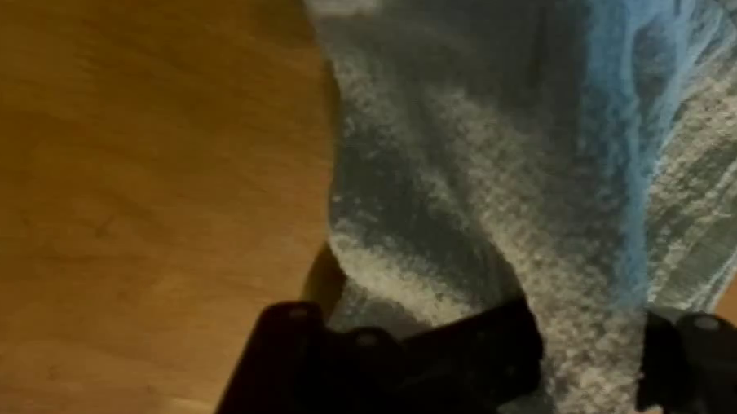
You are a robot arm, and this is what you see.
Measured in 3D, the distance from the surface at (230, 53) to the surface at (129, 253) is 80 millimeters.
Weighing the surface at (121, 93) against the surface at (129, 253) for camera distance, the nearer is the surface at (121, 93).
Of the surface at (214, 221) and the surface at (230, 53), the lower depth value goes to the surface at (230, 53).
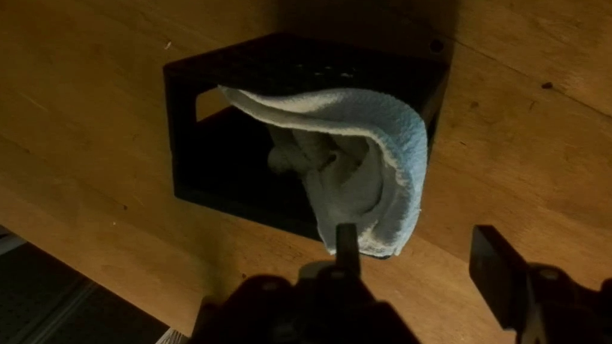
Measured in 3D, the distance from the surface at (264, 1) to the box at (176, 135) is 144 millimeters.
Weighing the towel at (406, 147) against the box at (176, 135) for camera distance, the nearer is the towel.
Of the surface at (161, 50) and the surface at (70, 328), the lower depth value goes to the surface at (161, 50).
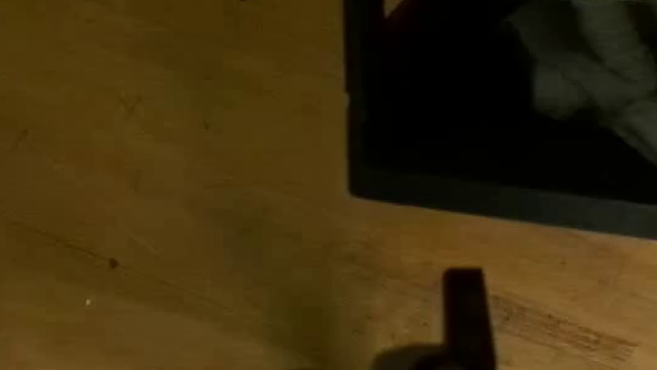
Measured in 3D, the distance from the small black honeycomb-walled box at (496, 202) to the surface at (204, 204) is 236 millimeters.
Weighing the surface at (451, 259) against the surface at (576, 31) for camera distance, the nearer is the surface at (576, 31).
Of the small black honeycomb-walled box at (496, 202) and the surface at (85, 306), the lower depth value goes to the small black honeycomb-walled box at (496, 202).
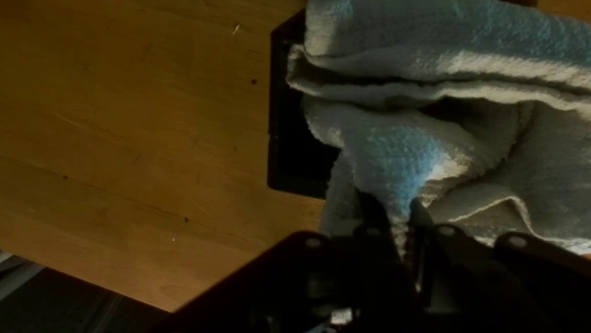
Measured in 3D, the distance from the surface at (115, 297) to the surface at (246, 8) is 902 millimeters.
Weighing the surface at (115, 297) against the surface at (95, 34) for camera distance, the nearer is the surface at (95, 34).
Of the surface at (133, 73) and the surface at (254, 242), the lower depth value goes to the surface at (133, 73).
